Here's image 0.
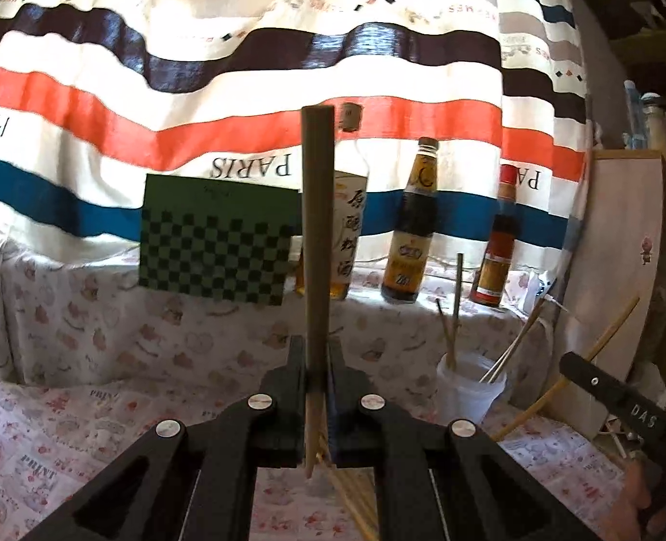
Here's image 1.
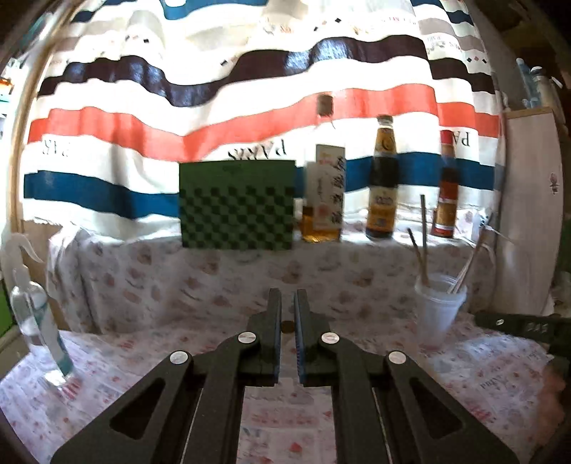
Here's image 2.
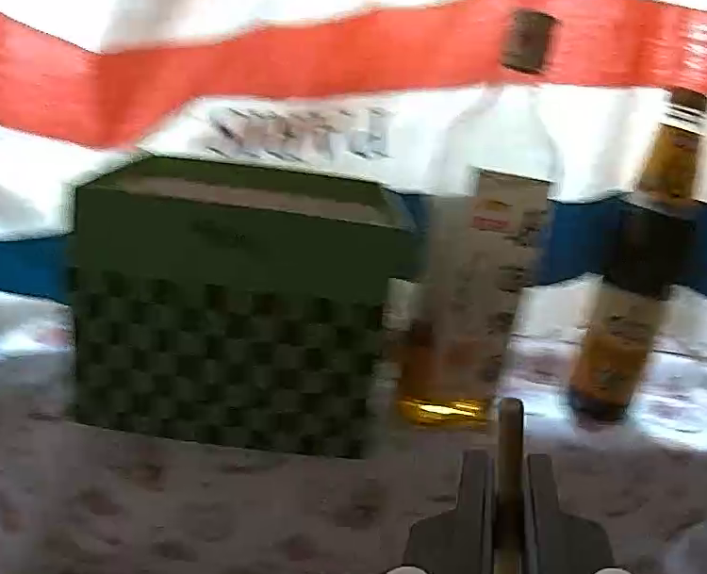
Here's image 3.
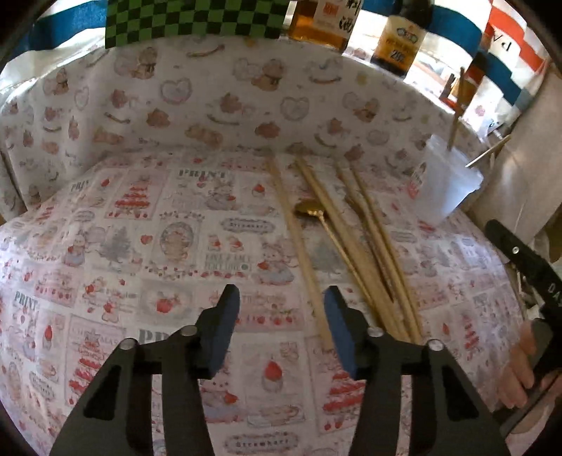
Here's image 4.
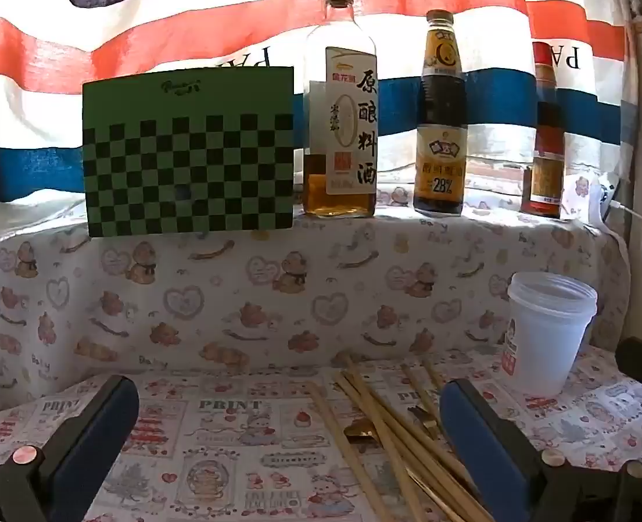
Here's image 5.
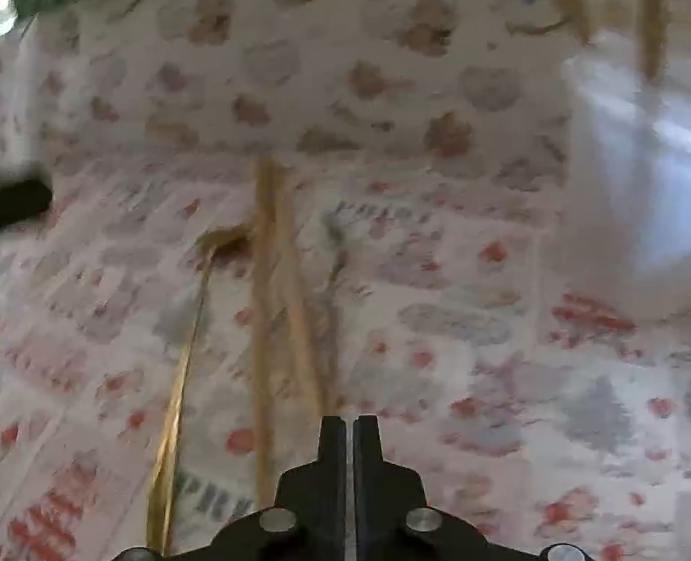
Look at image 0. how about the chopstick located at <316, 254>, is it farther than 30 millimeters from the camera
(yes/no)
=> yes
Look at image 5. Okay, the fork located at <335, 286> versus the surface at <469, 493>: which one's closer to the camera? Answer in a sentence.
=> It's the surface at <469, 493>.
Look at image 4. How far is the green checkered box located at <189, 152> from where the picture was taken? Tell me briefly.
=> 255 millimeters, roughly.
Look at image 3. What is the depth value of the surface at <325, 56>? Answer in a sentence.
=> It's roughly 170 millimeters from the lens.
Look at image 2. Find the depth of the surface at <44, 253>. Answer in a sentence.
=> It's 342 millimeters away.
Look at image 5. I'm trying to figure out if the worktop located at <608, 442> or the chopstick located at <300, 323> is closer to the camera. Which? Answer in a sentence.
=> The worktop is closer to the camera.
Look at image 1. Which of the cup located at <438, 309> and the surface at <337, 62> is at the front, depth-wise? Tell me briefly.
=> the cup located at <438, 309>
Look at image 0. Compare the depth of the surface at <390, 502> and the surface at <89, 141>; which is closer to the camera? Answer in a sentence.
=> The surface at <390, 502> is closer to the camera.
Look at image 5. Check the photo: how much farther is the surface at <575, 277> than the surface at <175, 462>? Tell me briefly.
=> Just about 47 millimeters.
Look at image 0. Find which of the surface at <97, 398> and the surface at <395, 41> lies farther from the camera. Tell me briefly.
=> the surface at <395, 41>
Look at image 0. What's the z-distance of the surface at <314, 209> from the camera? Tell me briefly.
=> Roughly 66 millimeters.
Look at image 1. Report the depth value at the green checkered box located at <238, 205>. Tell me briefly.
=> 307 millimeters.
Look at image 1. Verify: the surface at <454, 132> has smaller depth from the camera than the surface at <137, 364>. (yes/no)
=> no
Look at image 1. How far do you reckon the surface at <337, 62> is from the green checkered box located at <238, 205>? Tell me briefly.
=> Roughly 339 millimeters in a straight line.
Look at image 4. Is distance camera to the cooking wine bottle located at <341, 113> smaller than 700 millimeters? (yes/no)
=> yes
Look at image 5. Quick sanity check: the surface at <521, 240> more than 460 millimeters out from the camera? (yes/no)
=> no
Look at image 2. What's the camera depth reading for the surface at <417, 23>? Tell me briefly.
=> Maybe 348 millimeters.
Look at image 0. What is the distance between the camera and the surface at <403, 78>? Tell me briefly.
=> 366 millimeters from the camera.
